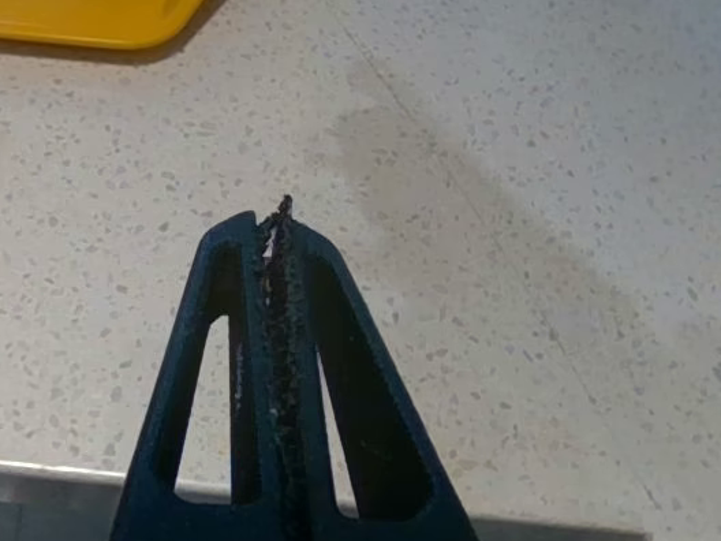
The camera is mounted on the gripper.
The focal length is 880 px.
[request] please estimate depth for the point at (99, 149)
Answer in a sentence.
[reply] The camera is 33.0 centimeters from the point at (99, 149).
[request] please estimate depth for the point at (49, 11)
Answer in a sentence.
[reply] The camera is 35.6 centimeters from the point at (49, 11).
[request] please estimate depth for the point at (414, 286)
Answer in a sentence.
[reply] The camera is 33.4 centimeters from the point at (414, 286).
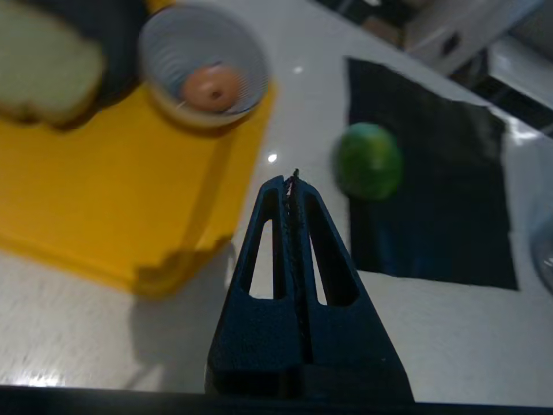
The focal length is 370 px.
[request] please estimate depth for the point at (542, 180)
Answer in a sentence.
[reply] The camera is 60.0 centimeters from the point at (542, 180).
[request] please estimate depth for the point at (282, 45)
Answer in a sentence.
[reply] The camera is 44.7 centimeters from the point at (282, 45).
[request] please estimate depth for the point at (11, 380)
Answer in a sentence.
[reply] The camera is 23.8 centimeters from the point at (11, 380).
